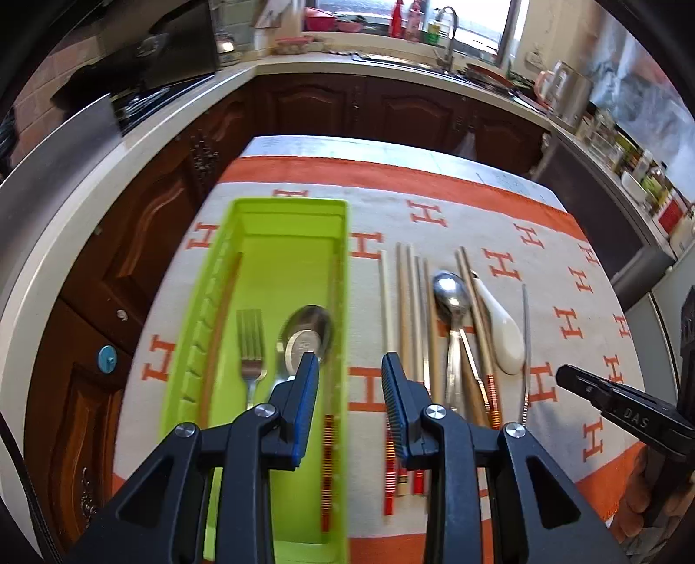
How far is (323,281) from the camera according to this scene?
0.251 meters

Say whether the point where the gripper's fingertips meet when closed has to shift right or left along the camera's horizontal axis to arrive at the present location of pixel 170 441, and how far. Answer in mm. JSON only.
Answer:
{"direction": "left", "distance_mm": 53}

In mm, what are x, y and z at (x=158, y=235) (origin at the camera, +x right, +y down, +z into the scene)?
(-317, -100, 365)

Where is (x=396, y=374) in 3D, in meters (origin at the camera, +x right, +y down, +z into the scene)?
(0.020, 0.032, 0.102)

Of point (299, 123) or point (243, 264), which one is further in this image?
point (299, 123)

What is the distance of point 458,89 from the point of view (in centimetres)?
63.2

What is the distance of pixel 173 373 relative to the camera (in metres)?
0.145

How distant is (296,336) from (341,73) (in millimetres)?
830

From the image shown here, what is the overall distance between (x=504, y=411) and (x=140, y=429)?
318 millimetres

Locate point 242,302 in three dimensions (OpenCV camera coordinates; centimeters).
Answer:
(-9.4, 0.7, 23.1)

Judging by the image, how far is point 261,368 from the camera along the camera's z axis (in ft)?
0.643

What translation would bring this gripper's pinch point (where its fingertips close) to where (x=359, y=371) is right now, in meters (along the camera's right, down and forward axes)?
(0.011, 0.027, 0.078)

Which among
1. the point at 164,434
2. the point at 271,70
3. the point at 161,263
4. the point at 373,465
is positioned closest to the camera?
the point at 164,434

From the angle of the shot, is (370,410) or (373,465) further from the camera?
(370,410)

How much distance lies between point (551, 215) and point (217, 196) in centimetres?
57.2

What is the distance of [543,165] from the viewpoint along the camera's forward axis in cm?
75.8

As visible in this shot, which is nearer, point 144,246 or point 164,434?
point 164,434

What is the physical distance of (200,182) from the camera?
0.476 metres

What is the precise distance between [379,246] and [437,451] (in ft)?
0.790

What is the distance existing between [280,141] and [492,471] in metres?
0.524

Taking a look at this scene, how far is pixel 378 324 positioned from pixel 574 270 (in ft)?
1.147

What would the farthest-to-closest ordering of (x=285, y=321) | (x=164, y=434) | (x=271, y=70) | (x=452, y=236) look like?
(x=271, y=70), (x=452, y=236), (x=285, y=321), (x=164, y=434)

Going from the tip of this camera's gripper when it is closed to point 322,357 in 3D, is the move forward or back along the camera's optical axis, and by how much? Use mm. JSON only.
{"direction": "forward", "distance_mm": 73}

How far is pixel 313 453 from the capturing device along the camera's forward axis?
16.8 centimetres

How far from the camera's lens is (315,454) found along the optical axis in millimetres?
167

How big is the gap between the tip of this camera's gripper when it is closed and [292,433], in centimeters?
6.0

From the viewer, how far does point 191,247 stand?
26.4 cm
